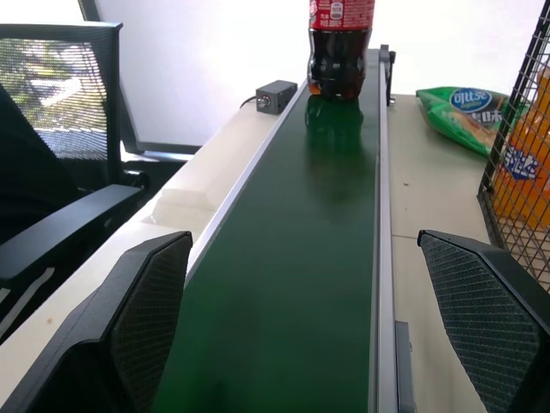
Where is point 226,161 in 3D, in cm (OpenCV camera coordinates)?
(-5.5, -5.4, 39.0)

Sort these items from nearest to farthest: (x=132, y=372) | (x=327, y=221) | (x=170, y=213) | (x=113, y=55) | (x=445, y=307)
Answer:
(x=132, y=372)
(x=445, y=307)
(x=327, y=221)
(x=170, y=213)
(x=113, y=55)

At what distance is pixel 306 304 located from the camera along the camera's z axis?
12.9 centimetres

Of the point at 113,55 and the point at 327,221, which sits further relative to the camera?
the point at 113,55

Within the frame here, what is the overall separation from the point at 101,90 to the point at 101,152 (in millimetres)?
122

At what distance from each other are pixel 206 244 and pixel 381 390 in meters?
0.093

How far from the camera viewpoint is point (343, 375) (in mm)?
106

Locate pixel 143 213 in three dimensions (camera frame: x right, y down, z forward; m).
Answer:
(-0.123, 0.005, 0.318)

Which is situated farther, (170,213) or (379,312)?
(170,213)

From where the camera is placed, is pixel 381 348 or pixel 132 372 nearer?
pixel 132 372

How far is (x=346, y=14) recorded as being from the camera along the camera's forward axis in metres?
0.295

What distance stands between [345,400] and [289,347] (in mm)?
24

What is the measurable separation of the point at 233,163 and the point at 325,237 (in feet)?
0.807

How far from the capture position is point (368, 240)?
0.515 feet

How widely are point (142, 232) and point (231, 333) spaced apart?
203 mm

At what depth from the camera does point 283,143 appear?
0.256 meters

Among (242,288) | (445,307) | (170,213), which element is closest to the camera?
(445,307)

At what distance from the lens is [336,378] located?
0.347 feet

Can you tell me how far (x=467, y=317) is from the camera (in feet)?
0.255

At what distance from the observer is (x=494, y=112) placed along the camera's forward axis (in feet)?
1.421

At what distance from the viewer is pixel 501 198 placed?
278 millimetres

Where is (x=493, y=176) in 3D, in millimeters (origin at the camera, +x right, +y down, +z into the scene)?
(193, -28, 295)
